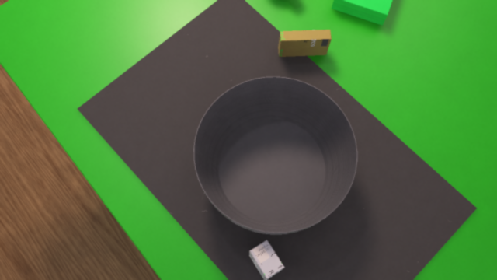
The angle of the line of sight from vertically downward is 19 deg.
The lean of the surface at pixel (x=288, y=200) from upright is 90 deg.
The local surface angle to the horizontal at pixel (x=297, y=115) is 61 deg.
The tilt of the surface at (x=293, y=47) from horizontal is 90 deg.
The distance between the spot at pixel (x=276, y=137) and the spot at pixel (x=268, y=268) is 0.246 meters.
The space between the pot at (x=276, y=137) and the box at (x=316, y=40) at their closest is 0.101 meters.
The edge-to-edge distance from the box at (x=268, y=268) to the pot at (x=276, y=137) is 0.009 meters.
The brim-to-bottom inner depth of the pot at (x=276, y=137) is 0.103 meters.
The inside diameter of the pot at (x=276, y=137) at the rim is 0.250 meters.
